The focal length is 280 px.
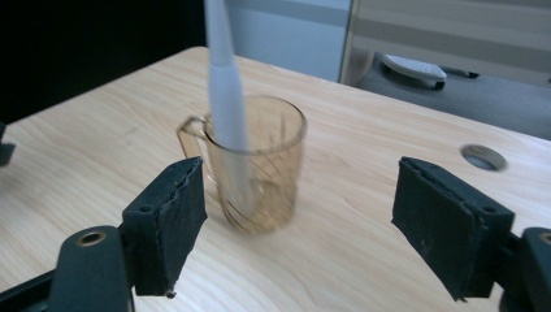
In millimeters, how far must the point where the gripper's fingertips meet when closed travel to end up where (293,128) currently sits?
129

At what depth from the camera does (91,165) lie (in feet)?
1.052

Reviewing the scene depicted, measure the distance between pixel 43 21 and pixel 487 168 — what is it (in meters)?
1.489

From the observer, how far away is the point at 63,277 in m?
0.051

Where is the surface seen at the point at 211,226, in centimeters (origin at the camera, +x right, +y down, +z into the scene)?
(-5.9, 6.6, 26.1)

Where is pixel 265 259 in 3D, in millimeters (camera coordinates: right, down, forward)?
(-8, 87, 238)

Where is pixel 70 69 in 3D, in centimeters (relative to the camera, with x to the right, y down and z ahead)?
(-90.7, -38.3, 124.5)

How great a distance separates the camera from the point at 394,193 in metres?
0.296

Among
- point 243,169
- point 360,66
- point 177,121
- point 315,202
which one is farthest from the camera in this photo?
point 360,66

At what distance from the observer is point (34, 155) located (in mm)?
334

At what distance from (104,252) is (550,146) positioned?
1.622ft

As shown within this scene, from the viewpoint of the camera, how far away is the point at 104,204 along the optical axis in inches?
10.99

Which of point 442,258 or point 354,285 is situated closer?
point 442,258

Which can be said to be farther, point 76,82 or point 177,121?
point 76,82

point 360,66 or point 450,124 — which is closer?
point 450,124

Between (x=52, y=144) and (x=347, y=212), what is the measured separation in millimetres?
363

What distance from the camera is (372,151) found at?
0.347 metres

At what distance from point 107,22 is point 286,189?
143.7 cm

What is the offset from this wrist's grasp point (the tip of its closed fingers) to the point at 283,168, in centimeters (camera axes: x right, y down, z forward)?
(-0.2, 0.3, 10.4)

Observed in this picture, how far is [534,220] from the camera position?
0.891 ft

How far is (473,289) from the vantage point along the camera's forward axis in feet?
0.227

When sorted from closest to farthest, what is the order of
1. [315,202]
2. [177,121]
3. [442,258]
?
[442,258] < [315,202] < [177,121]

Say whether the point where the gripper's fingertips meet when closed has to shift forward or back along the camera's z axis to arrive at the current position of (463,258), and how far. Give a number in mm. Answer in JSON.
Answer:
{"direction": "back", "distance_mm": 44}

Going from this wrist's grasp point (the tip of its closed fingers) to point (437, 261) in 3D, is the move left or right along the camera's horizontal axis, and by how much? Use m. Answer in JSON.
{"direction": "right", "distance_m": 0.036}

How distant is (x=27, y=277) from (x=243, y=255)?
0.171m

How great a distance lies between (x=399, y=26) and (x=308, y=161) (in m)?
1.217

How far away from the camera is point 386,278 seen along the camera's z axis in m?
0.225
